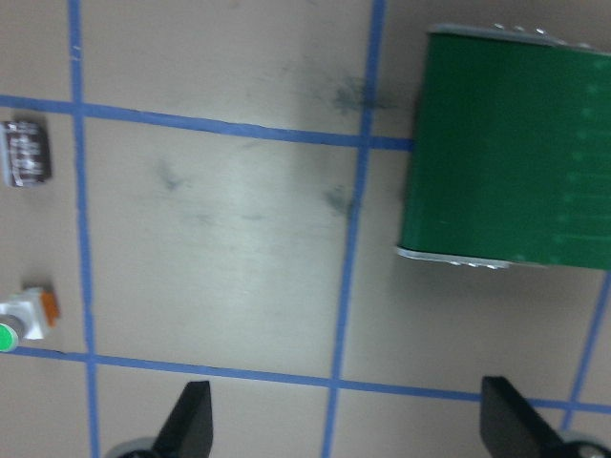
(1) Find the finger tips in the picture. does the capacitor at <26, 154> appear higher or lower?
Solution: higher
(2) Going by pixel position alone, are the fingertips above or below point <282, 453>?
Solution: above
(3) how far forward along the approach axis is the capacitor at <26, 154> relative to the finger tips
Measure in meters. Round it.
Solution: about 0.22 meters
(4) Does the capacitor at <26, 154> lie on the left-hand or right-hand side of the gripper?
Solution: left
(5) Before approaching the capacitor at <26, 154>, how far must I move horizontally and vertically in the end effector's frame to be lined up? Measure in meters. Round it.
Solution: 0.25 meters left; 0.10 meters up
